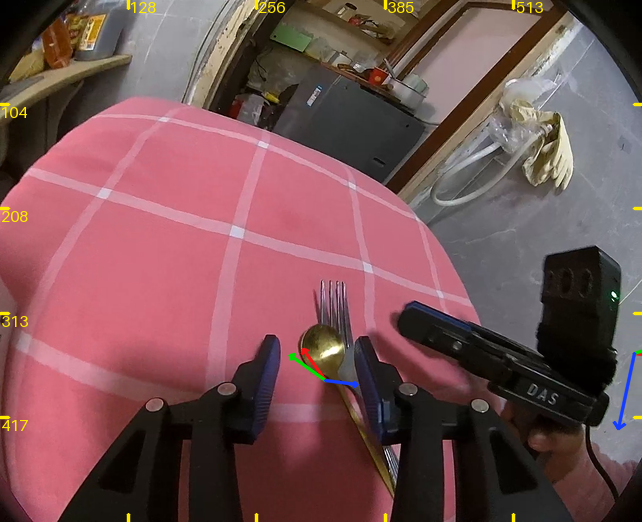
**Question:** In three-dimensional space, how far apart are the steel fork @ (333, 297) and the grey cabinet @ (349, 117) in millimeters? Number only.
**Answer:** 940

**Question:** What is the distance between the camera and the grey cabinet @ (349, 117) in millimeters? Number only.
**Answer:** 821

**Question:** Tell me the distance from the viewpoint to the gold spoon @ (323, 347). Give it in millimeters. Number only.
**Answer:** 130

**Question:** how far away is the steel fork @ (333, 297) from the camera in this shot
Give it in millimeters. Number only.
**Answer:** 158

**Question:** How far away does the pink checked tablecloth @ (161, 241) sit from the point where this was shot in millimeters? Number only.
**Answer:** 119

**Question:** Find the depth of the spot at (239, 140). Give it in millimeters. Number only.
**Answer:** 190

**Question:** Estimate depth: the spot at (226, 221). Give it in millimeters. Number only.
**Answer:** 150

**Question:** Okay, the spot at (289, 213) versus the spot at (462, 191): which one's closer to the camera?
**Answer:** spot at (289, 213)

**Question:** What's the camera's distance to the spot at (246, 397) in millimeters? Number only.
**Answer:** 77

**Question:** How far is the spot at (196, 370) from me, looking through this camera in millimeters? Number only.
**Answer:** 96

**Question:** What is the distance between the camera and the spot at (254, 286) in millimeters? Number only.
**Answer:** 138

